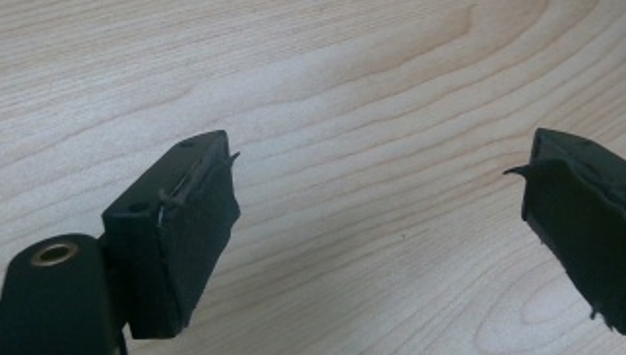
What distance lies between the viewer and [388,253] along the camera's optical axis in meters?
0.15

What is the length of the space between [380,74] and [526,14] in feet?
0.28

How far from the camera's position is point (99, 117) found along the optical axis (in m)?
0.16

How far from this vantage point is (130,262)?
0.245ft

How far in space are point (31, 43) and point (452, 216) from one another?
170 millimetres

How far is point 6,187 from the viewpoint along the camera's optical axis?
0.482 ft

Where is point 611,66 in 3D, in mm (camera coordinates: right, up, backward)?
(148, 55, -193)

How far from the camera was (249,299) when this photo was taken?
0.476ft

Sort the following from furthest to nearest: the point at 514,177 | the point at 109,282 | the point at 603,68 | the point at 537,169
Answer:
the point at 603,68 > the point at 514,177 > the point at 537,169 > the point at 109,282

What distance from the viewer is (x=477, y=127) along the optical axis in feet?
0.57

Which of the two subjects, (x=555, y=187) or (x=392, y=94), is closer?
(x=555, y=187)

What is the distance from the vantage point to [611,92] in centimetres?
18.9

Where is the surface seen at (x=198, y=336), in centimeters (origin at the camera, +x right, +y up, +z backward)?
(-3.6, -5.1, -14.0)

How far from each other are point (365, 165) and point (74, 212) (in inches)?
4.02

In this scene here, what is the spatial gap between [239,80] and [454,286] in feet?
0.37

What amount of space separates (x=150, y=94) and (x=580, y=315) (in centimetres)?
18.5

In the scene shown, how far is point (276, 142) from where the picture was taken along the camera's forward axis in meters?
0.16

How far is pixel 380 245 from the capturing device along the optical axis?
6.11 inches

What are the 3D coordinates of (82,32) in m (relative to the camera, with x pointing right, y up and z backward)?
(-0.087, 0.055, -0.165)

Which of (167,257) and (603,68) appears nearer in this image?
(167,257)

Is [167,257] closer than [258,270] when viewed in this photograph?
Yes

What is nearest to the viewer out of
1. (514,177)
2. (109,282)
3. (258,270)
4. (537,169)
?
(109,282)

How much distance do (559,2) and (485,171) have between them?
0.352ft
